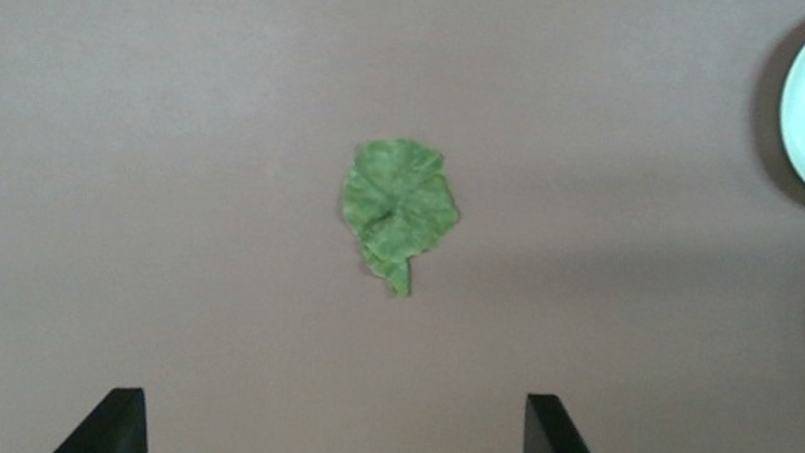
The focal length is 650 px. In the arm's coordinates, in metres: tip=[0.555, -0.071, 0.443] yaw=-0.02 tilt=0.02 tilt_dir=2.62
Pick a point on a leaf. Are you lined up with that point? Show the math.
Leaf: at (399, 208)
Spot straight below the gripper: (376, 212)
Offset right in the image ≈ 0.022 m
Offset up in the image ≈ 0.003 m
Image right, in the arm's axes = (cos(yaw), sin(yaw)) = (cos(-0.02), sin(-0.02)) = (1.000, -0.020)
Image up, in the arm's axes = (-sin(yaw), cos(yaw)) = (0.020, 1.000)
Move = offset right × image right + offset up × image up = 0.022 × (1.000, -0.020) + 0.003 × (0.020, 1.000) = (0.022, 0.003) m
New position = tip + move = (0.555, -0.071) + (0.022, 0.003) = (0.577, -0.068) m
Length of the move = √(0.022² + 0.003²) = 0.022 m
Lined up (within 0.02 m)? 0.022 ≥ 0.02, so no
